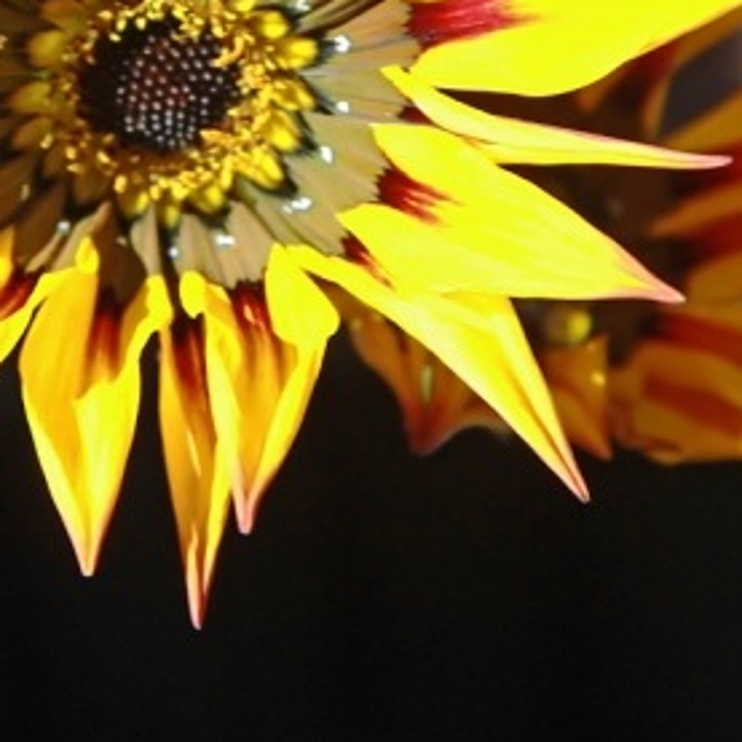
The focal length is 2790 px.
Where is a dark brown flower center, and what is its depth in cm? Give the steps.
Position in the image: (159, 84)
Edge pixels: (81, 89), (239, 81)
Span in pixels = √((239 − 81)² + (89 − 81)²) = 158 px
True span ≈ 1.1 cm
Depth = focal length × true span ÷ span in pixels = 2790 × 1.1 ÷ 158 = 19.4 cm
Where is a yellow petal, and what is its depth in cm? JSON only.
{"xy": [574, 1], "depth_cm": 16.4}
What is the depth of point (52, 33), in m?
0.186
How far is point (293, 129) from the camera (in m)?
0.190
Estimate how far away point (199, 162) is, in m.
0.190
